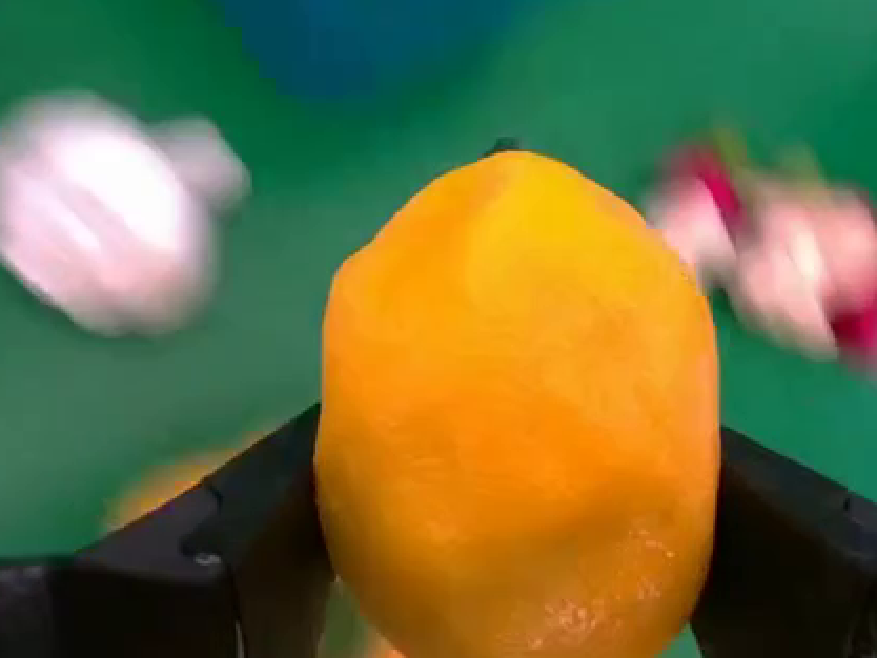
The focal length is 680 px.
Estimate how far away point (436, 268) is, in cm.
7.4
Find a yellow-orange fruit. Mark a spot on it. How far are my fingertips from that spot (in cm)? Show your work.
Where the fingertips would meet: pixel (479, 430), depth ≈ 11.0 cm
Yellow-orange fruit: pixel (516, 421), depth ≈ 6.9 cm
Forward = object depth − fingertip depth = 6.9 − 11.0 = -4.1 cm
Right of the fingertips ≈ 0.0 cm
Down from the fingertips ≈ -0.8 cm
Straight-line distance = √(forward² + right² + down²) = √((-4.1)² + 0.0² + (-0.8)²) = 4.2 cm
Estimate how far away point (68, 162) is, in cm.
17.8
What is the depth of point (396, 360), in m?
0.073
